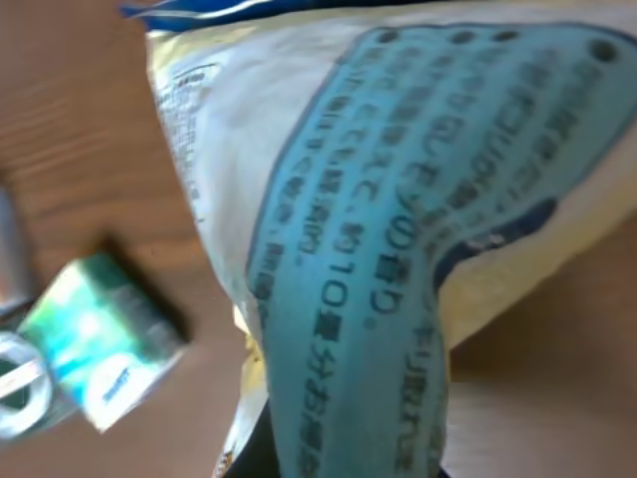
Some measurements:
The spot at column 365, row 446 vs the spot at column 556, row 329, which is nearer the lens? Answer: the spot at column 365, row 446
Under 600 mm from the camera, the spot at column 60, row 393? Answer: yep
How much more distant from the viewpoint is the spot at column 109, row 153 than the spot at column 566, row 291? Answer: 55 mm
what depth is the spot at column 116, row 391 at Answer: 213 mm
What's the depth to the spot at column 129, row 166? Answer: 233 mm
